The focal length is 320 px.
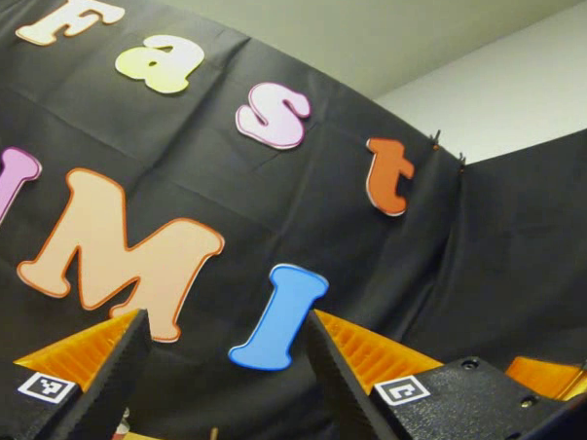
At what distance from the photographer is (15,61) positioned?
1.545ft

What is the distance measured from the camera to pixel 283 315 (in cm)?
66.8

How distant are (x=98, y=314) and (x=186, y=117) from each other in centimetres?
53.7

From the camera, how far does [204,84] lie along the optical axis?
2.328 feet

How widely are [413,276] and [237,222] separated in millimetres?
511

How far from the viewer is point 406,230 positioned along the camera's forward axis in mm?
858

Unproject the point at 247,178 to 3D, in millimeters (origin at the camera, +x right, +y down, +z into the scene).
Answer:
(-107, -110, 721)

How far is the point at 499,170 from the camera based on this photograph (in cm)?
105.6

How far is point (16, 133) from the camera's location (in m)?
0.459

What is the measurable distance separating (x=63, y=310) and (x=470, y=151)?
169.6cm

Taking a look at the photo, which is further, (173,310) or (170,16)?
(170,16)

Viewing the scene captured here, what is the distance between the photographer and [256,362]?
62.0 centimetres

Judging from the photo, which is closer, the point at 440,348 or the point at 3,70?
the point at 3,70

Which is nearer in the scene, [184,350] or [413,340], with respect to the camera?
[184,350]

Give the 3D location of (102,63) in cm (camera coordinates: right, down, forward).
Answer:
(-47.9, -44.8, 58.8)

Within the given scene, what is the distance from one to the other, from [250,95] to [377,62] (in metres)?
1.358

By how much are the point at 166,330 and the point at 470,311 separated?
2.760 ft

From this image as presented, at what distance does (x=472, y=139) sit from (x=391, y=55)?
801mm

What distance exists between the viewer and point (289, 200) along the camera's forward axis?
74.8 centimetres

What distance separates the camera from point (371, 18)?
1317 millimetres

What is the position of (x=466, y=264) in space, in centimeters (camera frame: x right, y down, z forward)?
(55.5, 17.7, 87.4)
